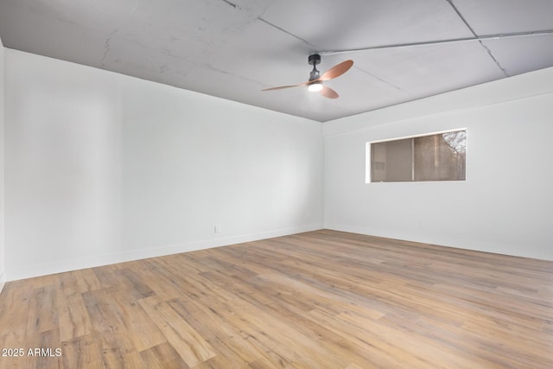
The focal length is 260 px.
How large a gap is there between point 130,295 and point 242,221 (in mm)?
2564

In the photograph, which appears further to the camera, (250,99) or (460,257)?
(250,99)

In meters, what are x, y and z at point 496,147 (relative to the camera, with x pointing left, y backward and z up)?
(-3.38, -4.06, 0.57)

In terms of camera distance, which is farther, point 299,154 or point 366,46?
point 299,154

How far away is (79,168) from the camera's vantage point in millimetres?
3354

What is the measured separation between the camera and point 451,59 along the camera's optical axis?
3.27m

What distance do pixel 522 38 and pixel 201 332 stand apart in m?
4.18

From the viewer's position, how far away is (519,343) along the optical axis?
173cm

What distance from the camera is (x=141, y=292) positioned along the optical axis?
102 inches

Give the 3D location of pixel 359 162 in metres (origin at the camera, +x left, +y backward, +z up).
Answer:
(-1.83, -5.85, 0.50)

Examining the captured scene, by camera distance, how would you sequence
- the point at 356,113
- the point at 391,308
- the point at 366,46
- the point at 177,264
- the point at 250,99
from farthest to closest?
the point at 356,113 > the point at 250,99 > the point at 177,264 > the point at 366,46 > the point at 391,308

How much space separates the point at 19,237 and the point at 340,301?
357 cm

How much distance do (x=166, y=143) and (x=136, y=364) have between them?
10.3 ft

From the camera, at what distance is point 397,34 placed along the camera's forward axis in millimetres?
2678

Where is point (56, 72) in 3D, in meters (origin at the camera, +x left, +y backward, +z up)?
(2.68, -3.22, 1.37)

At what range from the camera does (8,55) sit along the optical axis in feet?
9.70

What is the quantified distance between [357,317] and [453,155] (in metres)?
3.89

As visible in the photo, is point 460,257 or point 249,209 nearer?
point 460,257

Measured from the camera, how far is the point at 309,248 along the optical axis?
14.6 feet

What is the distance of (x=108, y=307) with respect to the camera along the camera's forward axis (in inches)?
89.4

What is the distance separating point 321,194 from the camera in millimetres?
6551

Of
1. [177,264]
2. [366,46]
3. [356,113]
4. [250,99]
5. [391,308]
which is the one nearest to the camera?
[391,308]

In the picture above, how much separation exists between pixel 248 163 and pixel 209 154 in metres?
0.82
